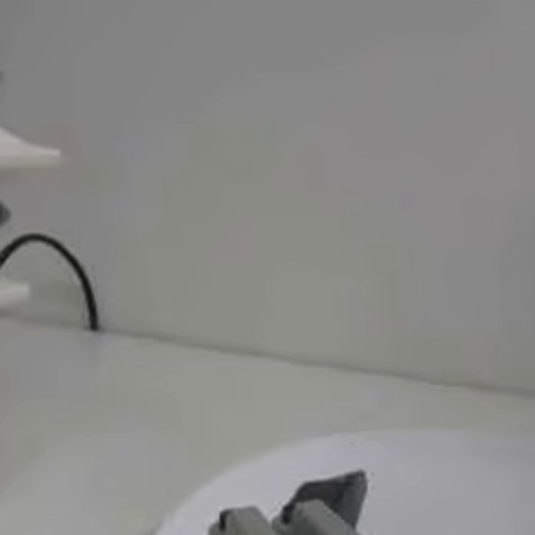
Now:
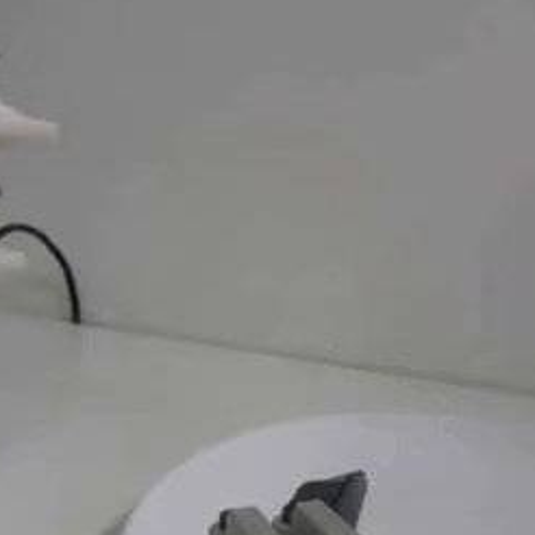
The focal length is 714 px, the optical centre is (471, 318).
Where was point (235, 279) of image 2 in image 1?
[251, 286]
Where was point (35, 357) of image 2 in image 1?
[52, 370]
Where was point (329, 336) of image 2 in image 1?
[346, 343]
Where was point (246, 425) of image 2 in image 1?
[262, 441]
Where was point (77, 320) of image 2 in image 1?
[95, 327]
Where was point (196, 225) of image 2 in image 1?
[211, 232]
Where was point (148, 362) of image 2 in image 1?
[165, 373]
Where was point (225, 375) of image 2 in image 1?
[241, 386]
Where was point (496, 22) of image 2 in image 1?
[514, 21]
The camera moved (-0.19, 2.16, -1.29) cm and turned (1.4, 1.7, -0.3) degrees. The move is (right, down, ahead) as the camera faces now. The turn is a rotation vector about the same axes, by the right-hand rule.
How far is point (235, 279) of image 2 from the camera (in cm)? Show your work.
Match in image 1: (251, 286)
Lens distortion: small
With the camera's turn undone = (251, 286) rotated by (-1.4, -1.7, 0.3) degrees = (228, 302)
Shift in y = 302 − 279 = 23 px
Pixels from centre = 302 − 318 = -16 px
Depth = (focal length × move down − pixels from centre × move ahead) ÷ shift = (714 × 2.16 − (-16) × (-1.29)) ÷ 23 = (1542.24 − 20.64) ÷ 23 = 1521.6 ÷ 23 = 66.2 cm
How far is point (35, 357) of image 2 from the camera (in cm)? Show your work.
Match in image 1: (52, 370)
Lens distortion: small
With the camera's turn undone = (52, 370) rotated by (-1.4, -1.7, 0.3) degrees = (22, 386)
Shift in y = 386 − 357 = 29 px
Pixels from centre = 386 − 318 = 68 px
Depth = (focal length × move down − pixels from centre × move ahead) ÷ shift = (714 × 2.16 − 68 × (-1.29)) ÷ 29 = (1542.24 − (-87.72)) ÷ 29 = 1629.96 ÷ 29 = 56.2 cm
